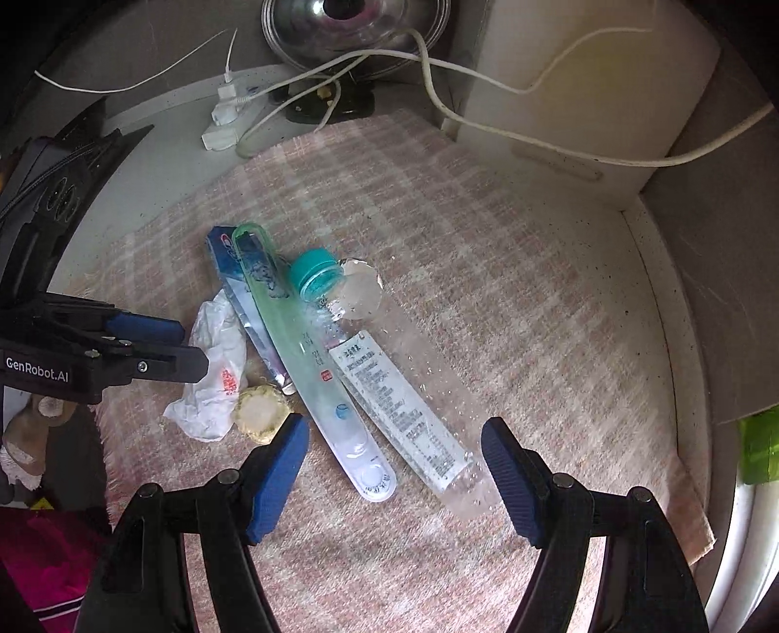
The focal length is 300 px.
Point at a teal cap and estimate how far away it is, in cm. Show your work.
Location: (314, 277)
Endpoints: (297, 292), (333, 256)
Apparent size = √((333 - 297)² + (292 - 256)²) = 51 px
Actual size ≈ 3.2 cm
Distance = focal length · actual size / apparent size = 300 · 3.2 / 51 = 18.8 cm
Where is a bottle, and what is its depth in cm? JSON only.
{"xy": [403, 395], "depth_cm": 20.1}
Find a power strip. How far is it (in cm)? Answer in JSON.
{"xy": [228, 121], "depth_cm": 28.1}
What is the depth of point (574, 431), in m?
0.200
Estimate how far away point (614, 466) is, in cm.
18.9
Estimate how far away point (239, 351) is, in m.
0.180
